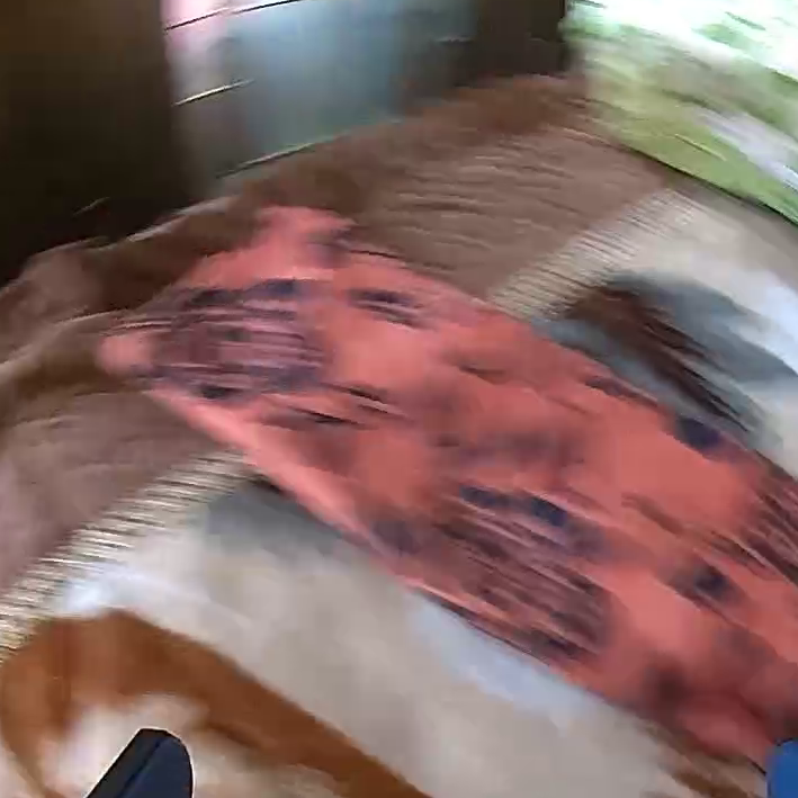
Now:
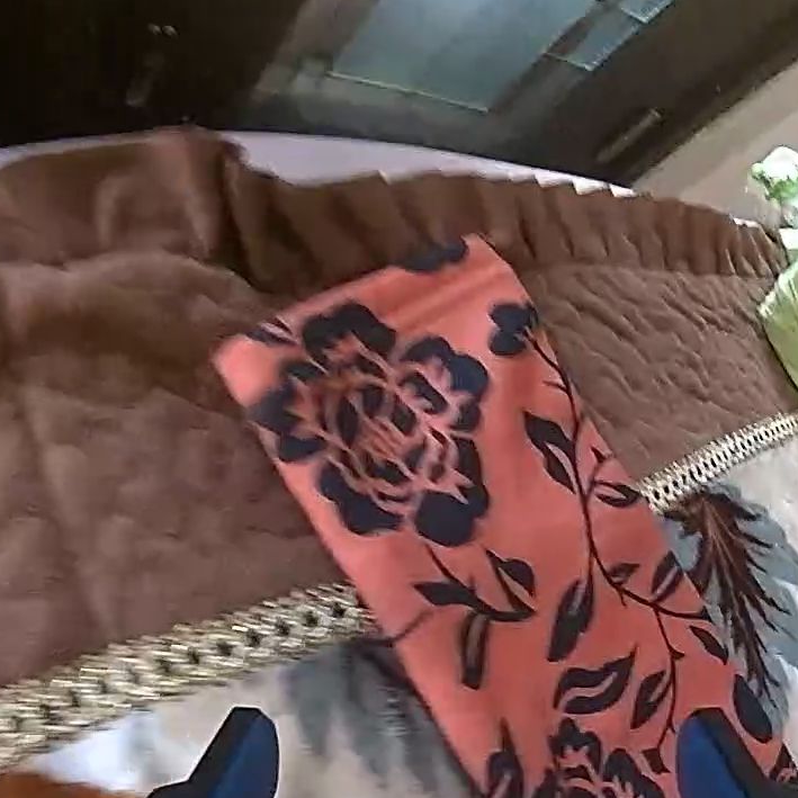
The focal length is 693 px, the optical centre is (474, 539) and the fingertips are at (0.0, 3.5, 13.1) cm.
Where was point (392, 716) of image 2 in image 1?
[286, 512]
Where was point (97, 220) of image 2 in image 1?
[14, 328]
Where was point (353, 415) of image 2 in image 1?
[207, 347]
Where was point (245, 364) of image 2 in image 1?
[117, 349]
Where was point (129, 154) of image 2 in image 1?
[26, 285]
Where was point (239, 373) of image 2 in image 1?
[122, 357]
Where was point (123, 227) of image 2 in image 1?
[30, 324]
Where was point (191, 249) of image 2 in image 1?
[79, 312]
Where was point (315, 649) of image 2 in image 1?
[218, 487]
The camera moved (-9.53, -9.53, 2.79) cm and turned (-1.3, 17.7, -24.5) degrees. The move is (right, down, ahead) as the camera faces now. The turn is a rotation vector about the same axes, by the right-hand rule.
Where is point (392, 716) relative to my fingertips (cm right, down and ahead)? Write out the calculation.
Same point in image 1: (286, 512)
Lens distortion: small
With the camera's turn undone = (286, 512) rotated by (1.3, -17.7, 24.5) degrees = (71, 355)
Disparity in y = 355 - 716 = -361 px
Pixels from centre = 355 - 539 = -184 px
Depth = (focal length * move down - pixels from centre * move ahead) / disparity = (693 * (-9.53) - (-184) * 2.79) / (-361) = (-6604.29 - (-513.36)) / (-361) = -6090.93 / (-361) = 16.9 cm
Right of the camera = (x - centre x) * depth / focal length = (392 - 474) * 16.9 / 693 = -2.0 cm
Down from the camera = (y - centre y) * depth / focal length = (716 - 539) * 16.9 / 693 = 4.3 cm
Offset = (right, down, depth) - fingertips = (-2.0, 4.3, 16.9) - (0.0, 3.5, 13.1) = (-2.0, 0.8, 3.8) cm
If I closed now, would that point be between the fingertips? no
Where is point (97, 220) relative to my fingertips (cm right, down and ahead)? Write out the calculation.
Same point in image 1: (14, 328)
Lens distortion: too large to triangulate
Estimated depth ≈ 13.8 cm
Right of the camera ≈ -9.2 cm
Down from the camera ≈ -7.8 cm
Offset = (right, down, depth) - fingertips = (-9.2, -7.8, 13.8) - (0.0, 3.5, 13.1) = (-9.2, -11.3, 0.7) cm
If I closed now, would that point be between the fingertips? no
